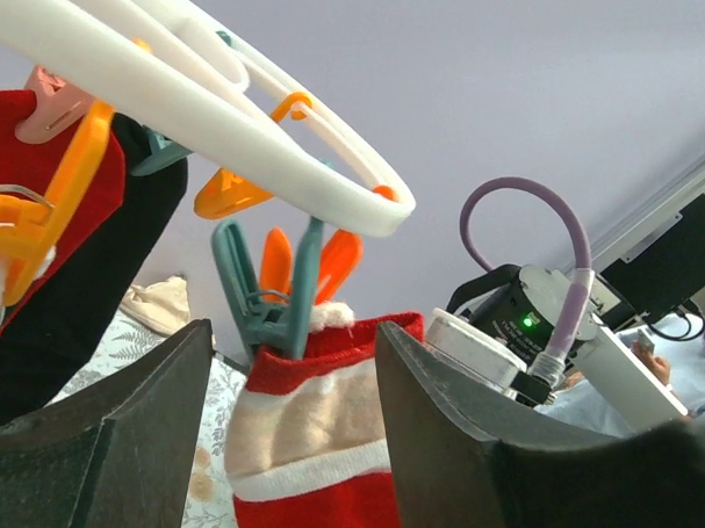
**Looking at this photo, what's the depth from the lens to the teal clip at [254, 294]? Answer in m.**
0.153

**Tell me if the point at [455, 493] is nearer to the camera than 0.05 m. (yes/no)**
no

